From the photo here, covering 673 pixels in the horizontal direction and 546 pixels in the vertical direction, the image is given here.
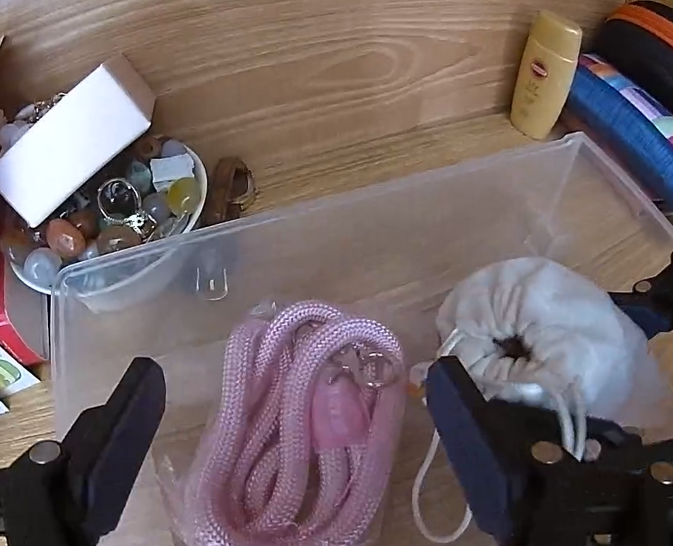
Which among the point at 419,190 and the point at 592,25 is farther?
the point at 592,25

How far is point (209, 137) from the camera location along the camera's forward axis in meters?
0.252

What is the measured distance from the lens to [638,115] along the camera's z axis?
250 mm

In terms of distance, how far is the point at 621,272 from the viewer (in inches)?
9.70

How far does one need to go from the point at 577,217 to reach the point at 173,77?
0.276 meters

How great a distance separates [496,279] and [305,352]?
8.2cm

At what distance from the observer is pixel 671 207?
0.783 feet

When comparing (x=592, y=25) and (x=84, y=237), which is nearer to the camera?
(x=84, y=237)

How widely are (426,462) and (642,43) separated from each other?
34.2cm

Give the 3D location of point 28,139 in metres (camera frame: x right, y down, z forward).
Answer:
(-0.121, -0.052, 0.137)

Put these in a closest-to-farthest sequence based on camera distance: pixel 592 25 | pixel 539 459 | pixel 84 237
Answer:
pixel 539 459
pixel 84 237
pixel 592 25

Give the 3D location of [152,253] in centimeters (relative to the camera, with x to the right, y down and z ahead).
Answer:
(-6.6, -0.7, 15.0)

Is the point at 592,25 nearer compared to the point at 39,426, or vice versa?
the point at 39,426

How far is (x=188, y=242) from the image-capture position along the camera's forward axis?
153mm

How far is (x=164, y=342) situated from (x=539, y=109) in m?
0.310

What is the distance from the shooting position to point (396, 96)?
0.293 m

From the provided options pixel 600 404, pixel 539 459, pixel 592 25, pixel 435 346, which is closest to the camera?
pixel 539 459

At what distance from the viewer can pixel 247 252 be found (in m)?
0.172

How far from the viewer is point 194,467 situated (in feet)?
0.500

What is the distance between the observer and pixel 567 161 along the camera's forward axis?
0.681 feet

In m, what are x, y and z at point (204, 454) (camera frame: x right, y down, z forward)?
(-0.049, 0.071, 0.154)

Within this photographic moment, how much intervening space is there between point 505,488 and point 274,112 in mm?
246

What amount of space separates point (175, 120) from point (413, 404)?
0.200 metres
